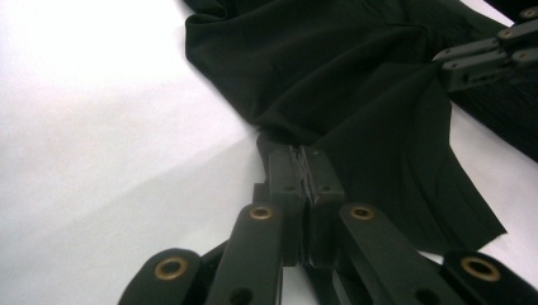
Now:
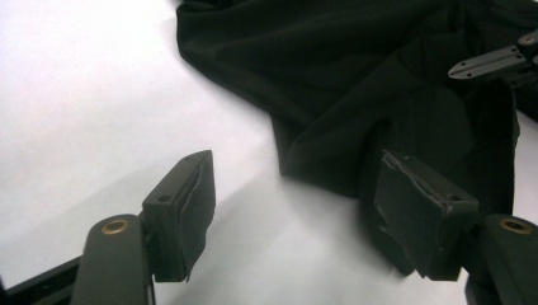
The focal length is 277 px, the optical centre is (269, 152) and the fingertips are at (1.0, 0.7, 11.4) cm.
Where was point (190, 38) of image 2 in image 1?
[198, 46]
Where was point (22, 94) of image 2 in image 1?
[48, 88]
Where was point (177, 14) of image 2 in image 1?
[185, 24]
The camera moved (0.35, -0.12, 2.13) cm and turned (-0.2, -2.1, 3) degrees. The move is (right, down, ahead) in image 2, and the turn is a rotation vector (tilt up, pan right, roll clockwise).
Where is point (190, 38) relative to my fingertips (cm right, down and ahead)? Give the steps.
In image 1: (198, 46)
Lens distortion: small
Corrected for the turn = (198, 46) rotated by (0.2, 2.1, -3) degrees = (203, 49)
Parallax in x = 203 - 190 = 13 px
Pixels from centre = 203 - 269 = -66 px
Depth = (focal length × move right - pixels from centre × move ahead) / parallax = (277 × 0.35 - (-66) × 2.13) / 13 = (96.95 - (-140.58)) / 13 = 237.53 / 13 = 18.3 cm
Right of the camera = (x - centre x) × depth / focal length = (190 - 269) × 18.3 / 277 = -5.2 cm
Down from the camera = (y - centre y) × depth / focal length = (38 - 152) × 18.3 / 277 = -7.5 cm
From the fingertips = (right, down, depth) - fingertips = (-5.2, -7.5, 18.3) - (1.0, 0.7, 11.4) = (-6.2, -8.2, 6.9) cm
If I closed now, would that point be between the fingertips? no
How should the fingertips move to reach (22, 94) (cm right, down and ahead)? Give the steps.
In image 1: (48, 88)
Lens distortion: small
Corrected for the turn = (48, 88) rotated by (0.2, 2.1, -3) degrees = (61, 100)
Parallax in x = 61 - 22 = 39 px
Pixels from centre = 61 - 269 = -208 px
Depth = (focal length × move right - pixels from centre × move ahead) / parallax = (277 × 0.35 - (-208) × 2.13) / 39 = (96.95 - (-443.04)) / 39 = 539.99 / 39 = 13.8 cm
Right of the camera ≈ -12.5 cm
Down from the camera ≈ -2.9 cm
From the fingertips = (right, down, depth) - fingertips = (-12.5, -2.9, 13.8) - (1.0, 0.7, 11.4) = (-13.5, -3.6, 2.4) cm
If I closed now, would that point be between the fingertips? no
